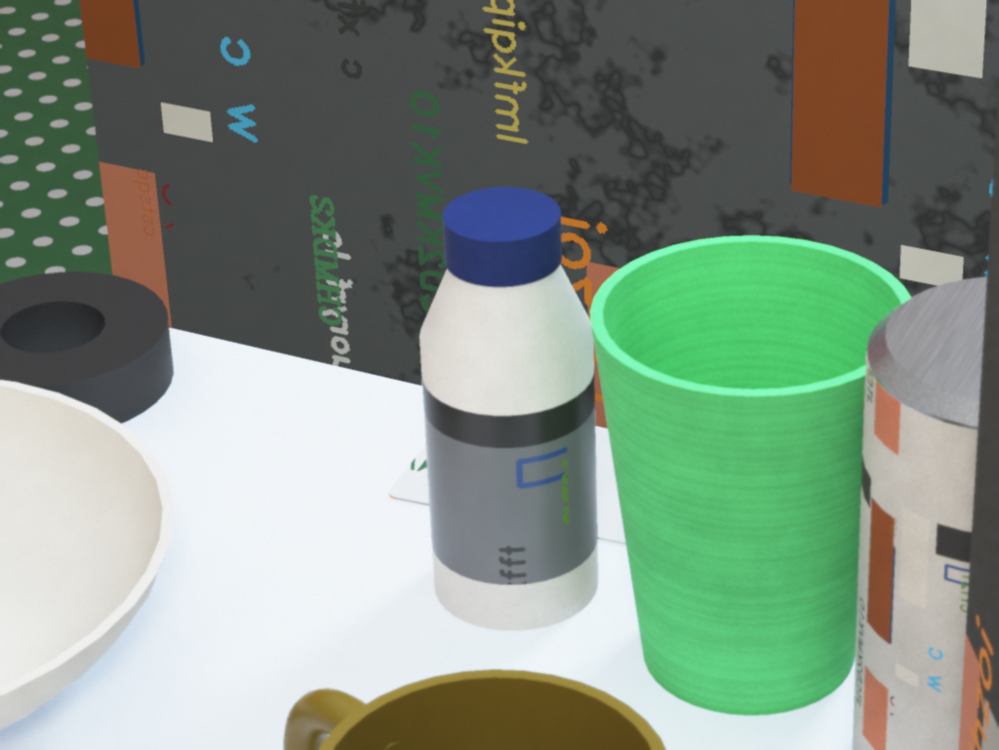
Quick check: how far is the cup at pixel (741,461) from the bottle at pixel (509,418), in inches? Leave out the unit.
3.0
Which is closest to the camera between the point at (600,414) and the bottle at pixel (509,418)?
bottle at pixel (509,418)
depth check: the point at (975,616) beyond the point at (368,351)? (Y/N)
N
What's the z-distance of the point at (415,92) from the camera, in inches? Leave out the unit.
48.3
